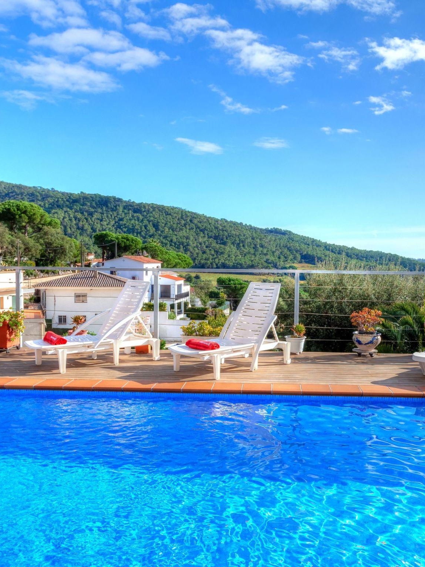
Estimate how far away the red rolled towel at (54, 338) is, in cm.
585.5
